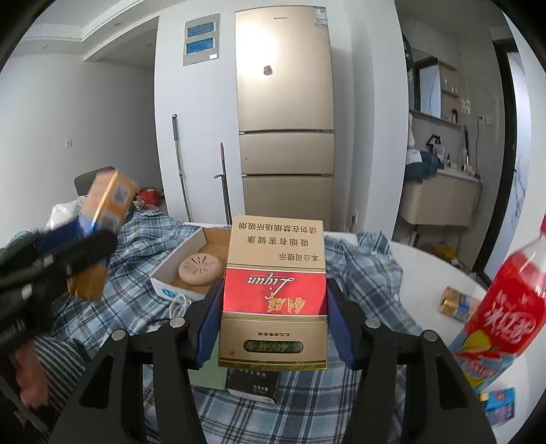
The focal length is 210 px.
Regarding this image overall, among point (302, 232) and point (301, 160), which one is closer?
point (302, 232)

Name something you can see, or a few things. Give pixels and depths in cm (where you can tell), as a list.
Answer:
- red soda bottle (505, 307)
- red-and-gold pack (275, 297): 10.3 cm
- open cardboard box (177, 261): 35.3 cm

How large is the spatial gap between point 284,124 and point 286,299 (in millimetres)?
1084

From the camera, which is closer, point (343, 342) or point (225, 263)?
point (343, 342)

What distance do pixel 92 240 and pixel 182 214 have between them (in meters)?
1.976

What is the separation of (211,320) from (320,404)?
17.4 centimetres

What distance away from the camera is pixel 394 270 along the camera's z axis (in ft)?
0.991

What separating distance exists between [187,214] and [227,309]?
1.966 m

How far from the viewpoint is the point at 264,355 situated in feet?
0.298

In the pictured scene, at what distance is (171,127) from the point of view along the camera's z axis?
1532 mm

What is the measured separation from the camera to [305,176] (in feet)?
3.710

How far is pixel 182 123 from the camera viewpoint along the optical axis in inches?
59.63

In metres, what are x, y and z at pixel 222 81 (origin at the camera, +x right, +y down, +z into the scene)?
(-0.392, -1.160, 1.329)

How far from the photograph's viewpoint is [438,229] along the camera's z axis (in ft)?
5.390

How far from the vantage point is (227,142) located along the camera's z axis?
156.2cm

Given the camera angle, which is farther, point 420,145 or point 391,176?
point 420,145

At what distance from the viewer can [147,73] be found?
2335 millimetres

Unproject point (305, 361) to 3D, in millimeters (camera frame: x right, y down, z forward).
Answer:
(17, 67, 89)
